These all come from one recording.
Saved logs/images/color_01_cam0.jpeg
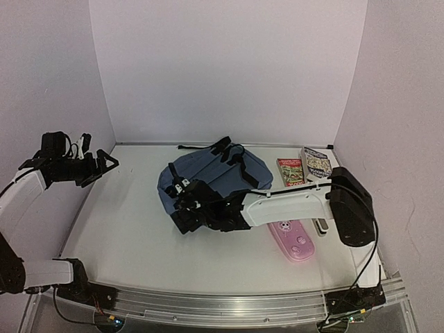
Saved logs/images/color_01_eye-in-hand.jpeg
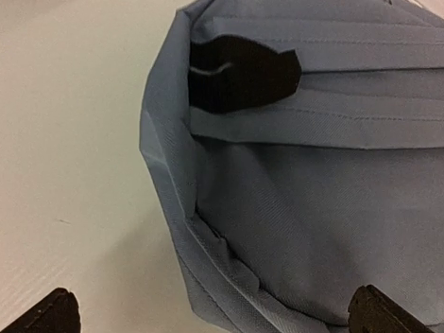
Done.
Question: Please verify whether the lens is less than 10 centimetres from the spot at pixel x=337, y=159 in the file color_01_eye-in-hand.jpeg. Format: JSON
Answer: {"answer": false}

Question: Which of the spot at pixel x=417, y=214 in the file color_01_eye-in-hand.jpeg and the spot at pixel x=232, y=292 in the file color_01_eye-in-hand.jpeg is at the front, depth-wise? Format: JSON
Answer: {"answer": "spot at pixel x=232, y=292 in the file color_01_eye-in-hand.jpeg"}

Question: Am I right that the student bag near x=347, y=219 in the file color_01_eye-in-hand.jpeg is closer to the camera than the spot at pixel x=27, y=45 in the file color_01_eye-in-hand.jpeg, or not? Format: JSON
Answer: {"answer": true}

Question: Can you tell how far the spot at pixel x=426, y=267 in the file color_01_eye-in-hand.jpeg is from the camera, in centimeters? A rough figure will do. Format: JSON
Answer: {"answer_cm": 18}

